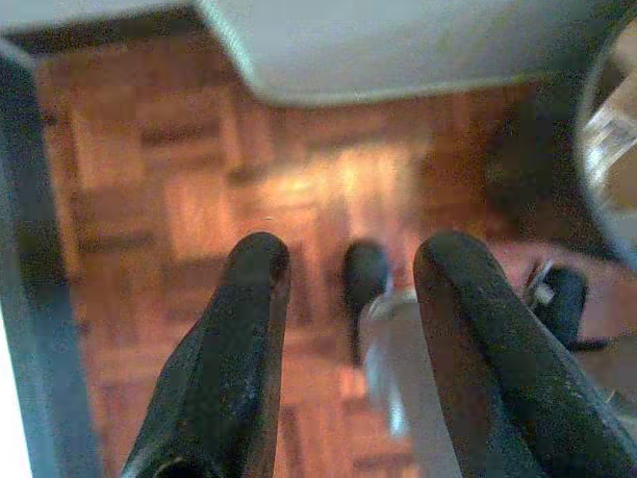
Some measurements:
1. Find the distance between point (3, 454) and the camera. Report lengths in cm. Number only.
53.0
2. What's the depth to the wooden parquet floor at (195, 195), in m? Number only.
0.636
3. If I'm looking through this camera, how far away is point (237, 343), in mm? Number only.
63
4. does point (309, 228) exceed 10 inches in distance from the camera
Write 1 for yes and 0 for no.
1
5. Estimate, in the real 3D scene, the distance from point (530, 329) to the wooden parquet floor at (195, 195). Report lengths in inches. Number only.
24.3
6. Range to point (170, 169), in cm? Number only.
63.4
